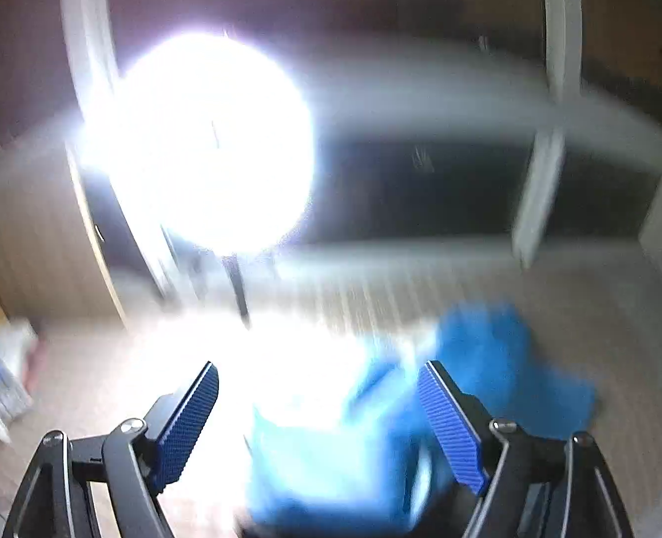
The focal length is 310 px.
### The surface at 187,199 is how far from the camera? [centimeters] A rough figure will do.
Approximately 41 centimeters.

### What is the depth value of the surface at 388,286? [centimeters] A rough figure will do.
Maybe 63 centimeters.

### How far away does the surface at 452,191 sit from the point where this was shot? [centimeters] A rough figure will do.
Maybe 60 centimeters.

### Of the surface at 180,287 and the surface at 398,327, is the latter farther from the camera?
no

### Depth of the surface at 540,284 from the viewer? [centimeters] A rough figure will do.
Estimated at 61 centimeters.

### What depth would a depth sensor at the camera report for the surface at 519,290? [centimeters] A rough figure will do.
Roughly 60 centimeters from the viewpoint.

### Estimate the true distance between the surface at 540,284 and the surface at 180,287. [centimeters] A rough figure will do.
Roughly 86 centimeters.

